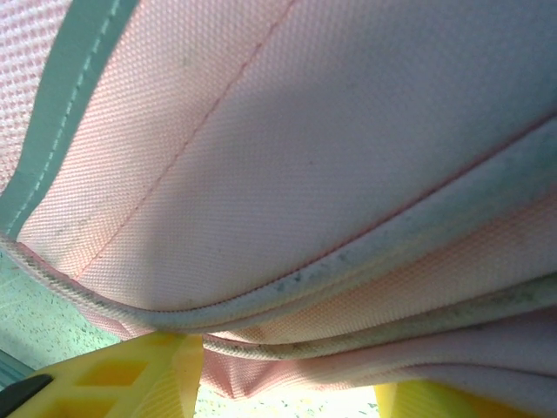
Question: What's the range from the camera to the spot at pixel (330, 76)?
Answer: approximately 61 millimeters

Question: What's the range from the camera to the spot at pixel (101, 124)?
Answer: approximately 75 millimeters

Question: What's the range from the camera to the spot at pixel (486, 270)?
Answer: approximately 60 millimeters

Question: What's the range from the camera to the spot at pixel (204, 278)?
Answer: approximately 74 millimeters

